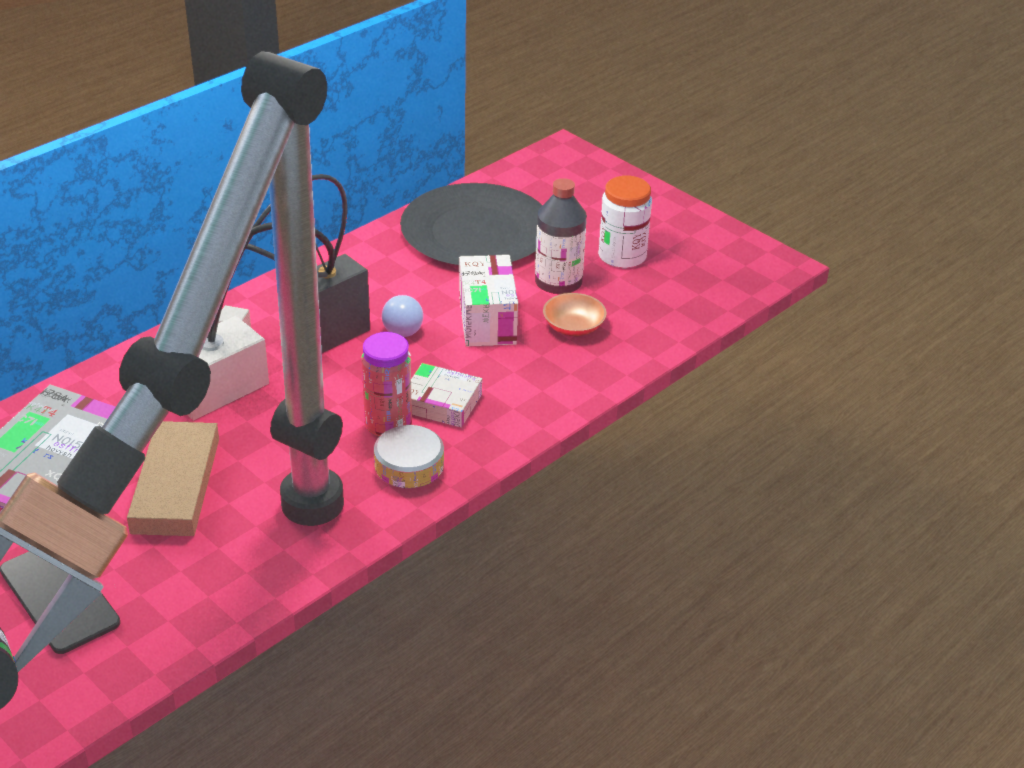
Q: For this image, is the box at 174,479 less than 100cm away from the camera? Answer yes or no.
A: No.
Q: Quick one: the bowl at 574,314 nearer the lens than the can at 409,456? Answer yes or no.
A: No.
Q: Estimate how far from the lens the surface at 667,516 is. Use cm. Tell me briefly.
A: 311cm from the camera.
Q: Tell me if the surface at 921,581 is nearer to the camera than 200cm. Answer yes or no.
A: No.
Q: Not the pixel distance, the real one: how far is the bowl at 574,314 from the can at 409,456? Use cm. Tell me briefly.
A: Roughly 40cm in a straight line.
Q: Would you say the surface at 263,382 or the surface at 820,666 is farther from the camera? Tell me briefly.
A: The surface at 820,666, I'd say.
